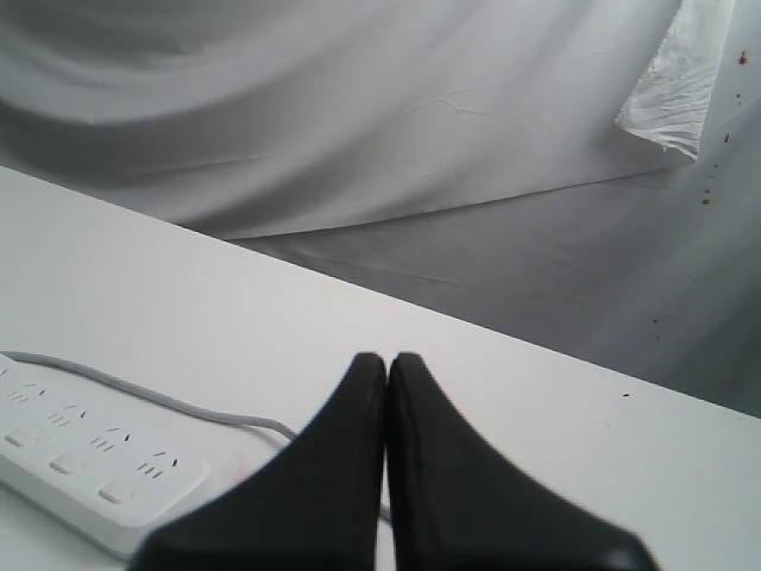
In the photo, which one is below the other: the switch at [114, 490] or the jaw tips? The switch at [114, 490]
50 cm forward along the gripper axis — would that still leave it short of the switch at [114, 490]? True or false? False
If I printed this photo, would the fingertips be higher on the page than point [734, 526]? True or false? True
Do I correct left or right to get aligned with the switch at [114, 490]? Left
